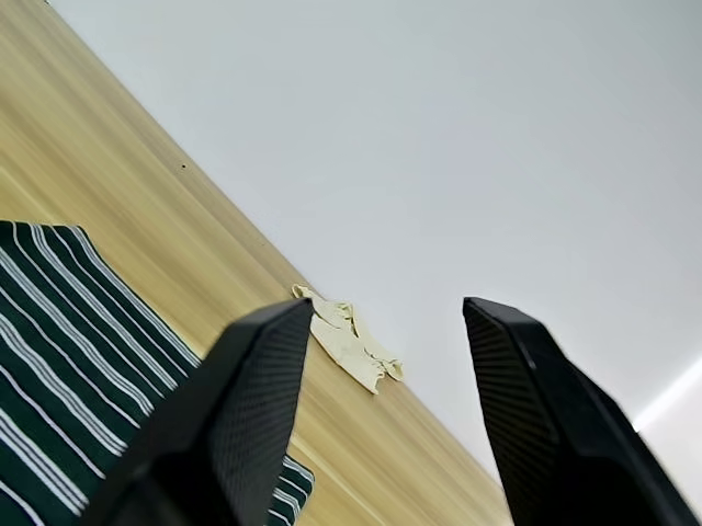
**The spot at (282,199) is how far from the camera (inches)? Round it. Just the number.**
24

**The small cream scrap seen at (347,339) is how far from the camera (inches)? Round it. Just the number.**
24

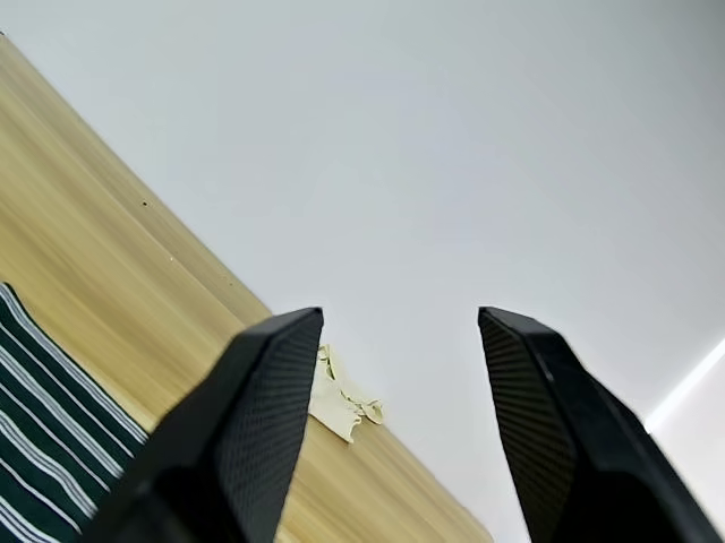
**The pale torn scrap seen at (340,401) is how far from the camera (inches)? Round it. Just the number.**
24

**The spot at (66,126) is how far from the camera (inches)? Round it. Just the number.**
20

